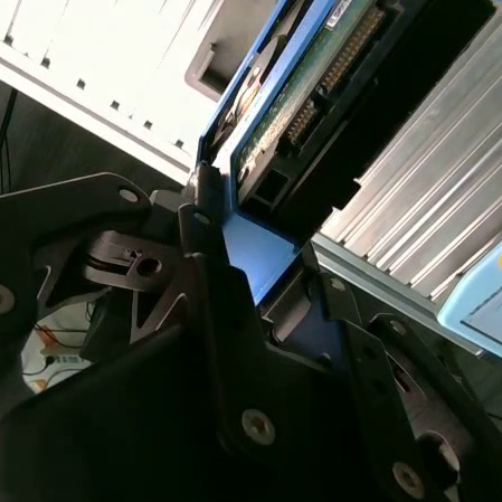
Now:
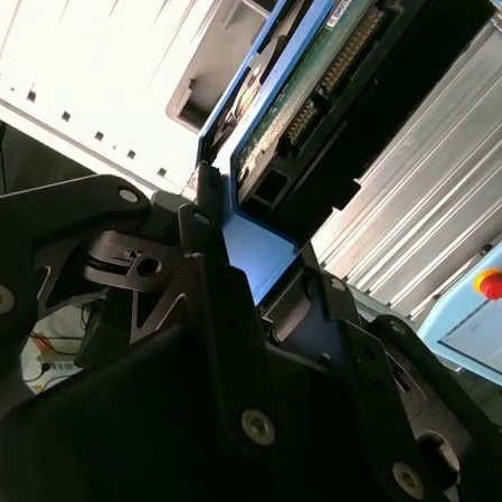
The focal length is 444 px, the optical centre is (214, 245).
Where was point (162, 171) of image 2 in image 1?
[179, 143]
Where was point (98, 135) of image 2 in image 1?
[114, 104]
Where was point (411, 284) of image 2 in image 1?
[434, 262]
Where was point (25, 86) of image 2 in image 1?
[39, 52]
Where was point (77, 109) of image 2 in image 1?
[93, 76]
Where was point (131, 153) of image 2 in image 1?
[147, 124]
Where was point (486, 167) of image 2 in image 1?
out of view
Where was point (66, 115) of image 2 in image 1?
[81, 83]
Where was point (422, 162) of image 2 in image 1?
[447, 133]
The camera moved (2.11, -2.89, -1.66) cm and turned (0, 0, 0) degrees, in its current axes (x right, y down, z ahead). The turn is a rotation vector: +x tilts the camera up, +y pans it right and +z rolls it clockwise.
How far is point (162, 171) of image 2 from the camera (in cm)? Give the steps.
In image 1: (179, 143)
Lens distortion: small
Corrected for the turn = (179, 143) rotated by (0, 0, 0) degrees = (179, 143)
Parallax in y = 143 − 171 = -28 px
Pixels from centre = 143 − 245 = -102 px
Depth = (focal length × move down − pixels from centre × move ahead) / parallax = (444 × (-2.89) − (-102) × (-1.66)) / (-28) = (-1283.16 − 169.32) / (-28) = -1452.48 / (-28) = 51.9 cm
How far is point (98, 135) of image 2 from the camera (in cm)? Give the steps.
In image 1: (114, 104)
Lens distortion: small
Corrected for the turn = (114, 104) rotated by (0, 0, 0) degrees = (114, 104)
Parallax in y = 104 − 135 = -31 px
Pixels from centre = 104 − 245 = -141 px
Depth = (focal length × move down − pixels from centre × move ahead) / parallax = (444 × (-2.89) − (-141) × (-1.66)) / (-31) = (-1283.16 − 234.06) / (-31) = -1517.22 / (-31) = 48.9 cm
